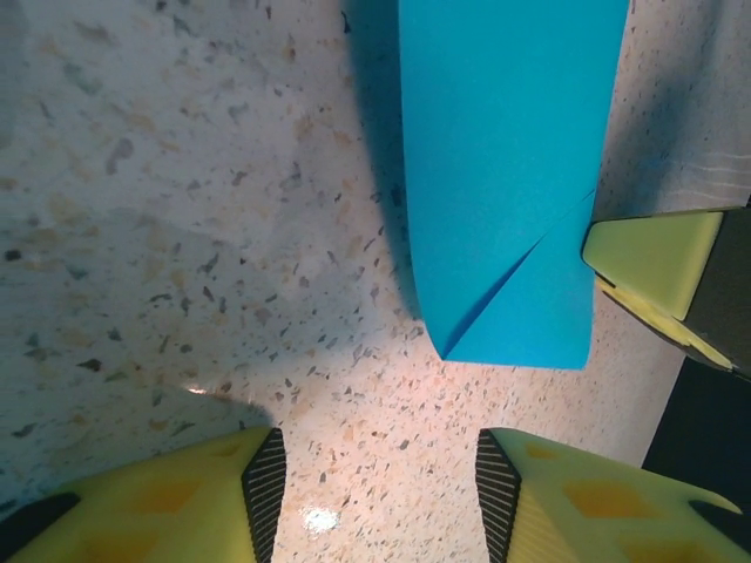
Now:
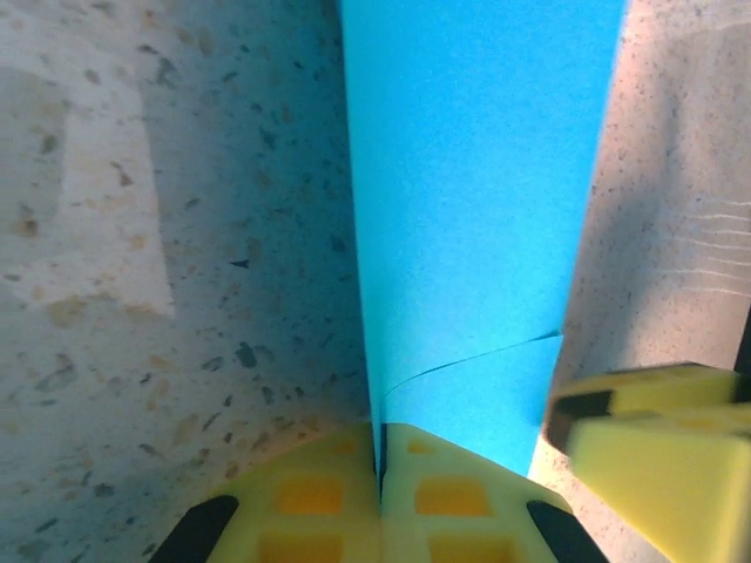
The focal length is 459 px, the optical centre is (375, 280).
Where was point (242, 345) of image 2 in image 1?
[394, 186]
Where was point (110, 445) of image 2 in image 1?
[311, 246]
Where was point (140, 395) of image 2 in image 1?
[332, 211]
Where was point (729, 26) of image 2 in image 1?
out of view
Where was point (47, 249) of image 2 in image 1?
[297, 75]
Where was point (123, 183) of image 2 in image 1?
[345, 31]
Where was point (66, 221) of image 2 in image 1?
[310, 54]
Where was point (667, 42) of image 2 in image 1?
out of view
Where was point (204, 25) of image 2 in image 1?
out of view
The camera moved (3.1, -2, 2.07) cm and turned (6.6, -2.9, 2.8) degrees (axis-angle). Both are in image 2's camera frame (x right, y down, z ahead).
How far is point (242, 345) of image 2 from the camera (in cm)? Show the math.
Match in image 1: (394, 186)
Lens distortion: small
With the camera's turn undone = (394, 186) rotated by (-6.6, 2.9, -2.8) degrees = (414, 238)
Disparity in x = 414 - 242 = 172 px
Pixels from centre = 414 - 375 = 39 px
Depth = (focal length * move right - pixels from centre * move ahead) / disparity = (459 * 3.1 - 39 * 2.07) / 172 = (1422.9 - 80.73) / 172 = 1342.17 / 172 = 7.8 cm
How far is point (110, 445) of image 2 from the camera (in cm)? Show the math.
Match in image 1: (311, 246)
Lens distortion: small
With the camera's turn undone = (311, 246) rotated by (-6.6, 2.9, -2.8) degrees = (334, 302)
Disparity in x = 334 - 110 = 224 px
Pixels from centre = 334 - 375 = -41 px
Depth = (focal length * move right - pixels from centre * move ahead) / disparity = (459 * 3.1 - (-41) * 2.07) / 224 = (1422.9 - (-84.87)) / 224 = 1507.77 / 224 = 6.7 cm
